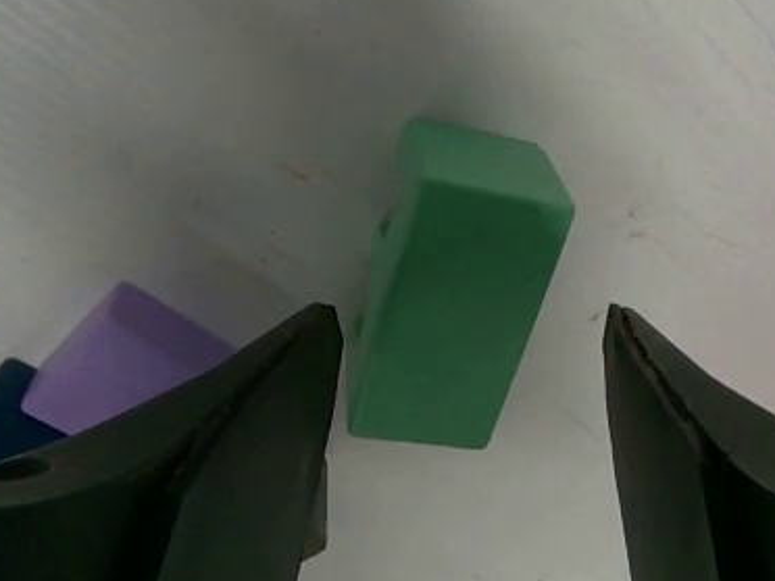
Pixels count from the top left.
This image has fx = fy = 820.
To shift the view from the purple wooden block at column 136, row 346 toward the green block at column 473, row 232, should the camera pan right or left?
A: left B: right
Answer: B
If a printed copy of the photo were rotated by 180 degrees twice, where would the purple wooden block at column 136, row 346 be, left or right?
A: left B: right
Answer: A
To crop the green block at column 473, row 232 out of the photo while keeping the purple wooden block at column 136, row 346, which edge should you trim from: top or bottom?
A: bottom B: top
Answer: B
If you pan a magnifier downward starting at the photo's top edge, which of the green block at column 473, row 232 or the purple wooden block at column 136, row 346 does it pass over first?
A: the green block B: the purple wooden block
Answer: A
